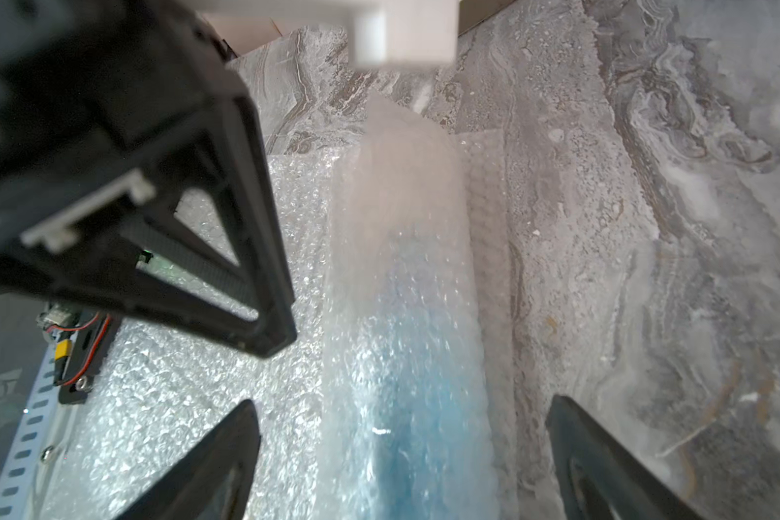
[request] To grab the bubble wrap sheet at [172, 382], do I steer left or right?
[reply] left
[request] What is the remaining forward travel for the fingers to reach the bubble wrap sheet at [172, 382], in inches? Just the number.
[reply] 4.1
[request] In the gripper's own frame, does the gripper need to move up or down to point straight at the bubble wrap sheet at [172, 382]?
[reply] down
